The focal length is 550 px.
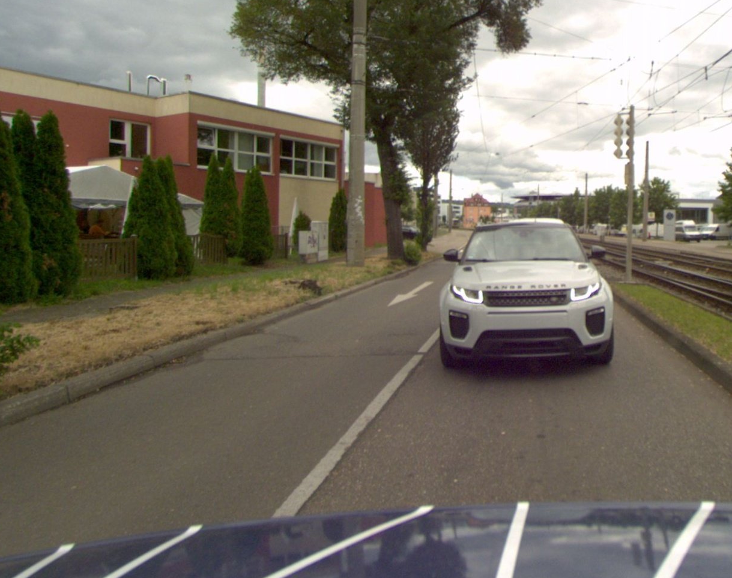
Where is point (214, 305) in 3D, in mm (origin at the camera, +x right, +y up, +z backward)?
(-2526, -239, -11263)

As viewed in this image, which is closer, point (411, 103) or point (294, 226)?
point (411, 103)

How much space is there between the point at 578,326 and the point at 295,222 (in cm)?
2148

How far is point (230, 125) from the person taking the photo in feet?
88.0

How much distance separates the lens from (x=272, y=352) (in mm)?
8451

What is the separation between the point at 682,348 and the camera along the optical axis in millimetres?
6009

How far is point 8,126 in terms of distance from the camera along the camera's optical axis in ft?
39.6

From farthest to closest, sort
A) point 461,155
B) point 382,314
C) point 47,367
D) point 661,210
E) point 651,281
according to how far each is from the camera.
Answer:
1. point 661,210
2. point 461,155
3. point 651,281
4. point 382,314
5. point 47,367

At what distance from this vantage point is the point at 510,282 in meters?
5.64

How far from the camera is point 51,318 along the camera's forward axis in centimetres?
1145

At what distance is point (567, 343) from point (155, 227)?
12.3m

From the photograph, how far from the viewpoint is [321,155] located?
102ft

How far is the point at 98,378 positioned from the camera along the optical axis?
23.0 feet

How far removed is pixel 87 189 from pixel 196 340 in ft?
36.6

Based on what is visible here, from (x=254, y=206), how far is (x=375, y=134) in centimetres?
484

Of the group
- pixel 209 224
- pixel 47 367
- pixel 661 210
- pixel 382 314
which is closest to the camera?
pixel 47 367

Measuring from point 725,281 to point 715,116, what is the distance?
284 inches

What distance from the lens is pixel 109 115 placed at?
1024 inches

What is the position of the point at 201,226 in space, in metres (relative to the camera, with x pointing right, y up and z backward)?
(-4.62, 1.98, -18.57)

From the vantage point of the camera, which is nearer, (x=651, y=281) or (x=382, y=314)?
(x=382, y=314)

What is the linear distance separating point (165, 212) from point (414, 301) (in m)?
6.69

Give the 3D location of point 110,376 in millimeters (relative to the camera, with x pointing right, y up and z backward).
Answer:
(-2578, -900, -7133)

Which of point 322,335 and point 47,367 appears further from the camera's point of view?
point 322,335
